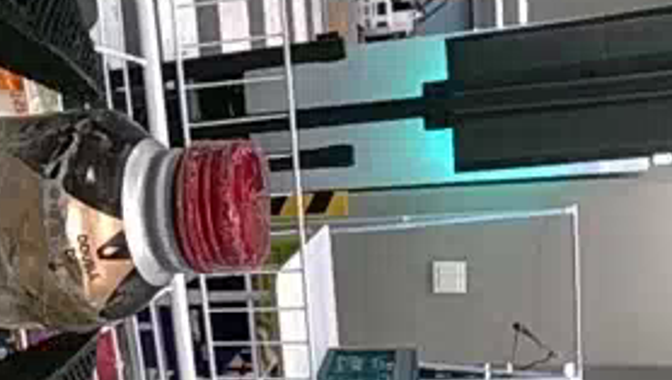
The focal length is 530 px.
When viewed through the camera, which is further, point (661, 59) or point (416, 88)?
point (416, 88)

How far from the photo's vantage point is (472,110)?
1223 millimetres

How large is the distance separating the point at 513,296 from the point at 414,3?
714.8 cm

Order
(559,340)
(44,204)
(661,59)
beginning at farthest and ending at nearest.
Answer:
1. (559,340)
2. (661,59)
3. (44,204)

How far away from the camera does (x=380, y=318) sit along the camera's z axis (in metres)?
2.058

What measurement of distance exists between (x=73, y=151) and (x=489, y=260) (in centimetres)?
195.8

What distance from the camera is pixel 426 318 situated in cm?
201.6

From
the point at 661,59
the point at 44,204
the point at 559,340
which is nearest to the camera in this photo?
the point at 44,204

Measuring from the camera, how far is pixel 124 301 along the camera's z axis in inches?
5.53

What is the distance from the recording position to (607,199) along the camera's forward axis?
1.918 m

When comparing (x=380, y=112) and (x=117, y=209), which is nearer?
(x=117, y=209)

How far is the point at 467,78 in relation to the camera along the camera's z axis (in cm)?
124.7

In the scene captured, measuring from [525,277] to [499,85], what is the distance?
0.957 meters

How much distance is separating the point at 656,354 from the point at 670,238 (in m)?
0.422

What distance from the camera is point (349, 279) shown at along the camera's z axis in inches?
82.04

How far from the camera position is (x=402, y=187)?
6.738 feet

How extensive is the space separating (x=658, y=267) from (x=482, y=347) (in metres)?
0.671

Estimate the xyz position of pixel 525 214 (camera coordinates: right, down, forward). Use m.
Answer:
(0.654, 0.086, 1.858)

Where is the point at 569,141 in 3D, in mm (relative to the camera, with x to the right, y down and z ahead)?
(543, -112, 1267)

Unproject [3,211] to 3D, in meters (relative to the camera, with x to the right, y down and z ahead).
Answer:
(-0.084, 0.005, 0.126)

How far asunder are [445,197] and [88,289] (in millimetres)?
1951

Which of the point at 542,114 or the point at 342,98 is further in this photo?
the point at 342,98

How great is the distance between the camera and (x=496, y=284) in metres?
1.958
